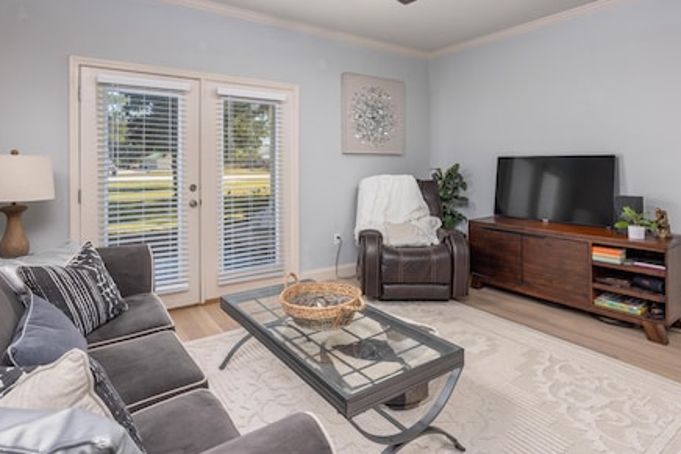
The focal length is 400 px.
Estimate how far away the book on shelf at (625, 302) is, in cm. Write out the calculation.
Endpoints: (595, 297), (649, 310)
Real size ~ 38.9 cm
Size in the image = sqrt((649 - 595)**2 + (310 - 297)**2) = 56 px
Distance = focal length * real size / size in the image = 400 * 38.9 / 56 = 277.9 cm
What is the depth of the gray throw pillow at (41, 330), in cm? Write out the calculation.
Endpoints: (5, 350), (87, 349)
Real size ~ 23.2 cm
Size in the image = sqrt((87 - 5)**2 + (350 - 349)**2) = 82 px
Distance = focal length * real size / size in the image = 400 * 23.2 / 82 = 113.2 cm
